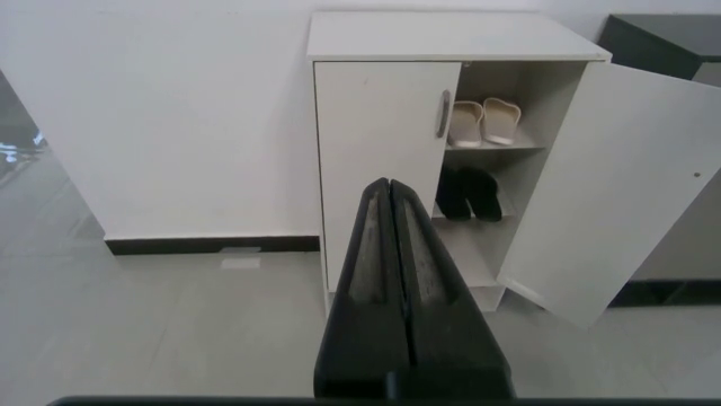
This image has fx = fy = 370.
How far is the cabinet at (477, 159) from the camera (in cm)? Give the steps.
Physical span ≈ 61.7 cm
Edge pixels: (319, 139), (702, 188)
Span in the image = √((702 − 319)² + (188 − 139)²) = 386 px
Depth = focal length × physical span ÷ span in the image = 370 × 61.7 ÷ 386 = 59.1 cm
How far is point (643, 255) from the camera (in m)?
0.669
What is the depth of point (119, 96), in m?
0.810
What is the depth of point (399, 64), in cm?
56.1
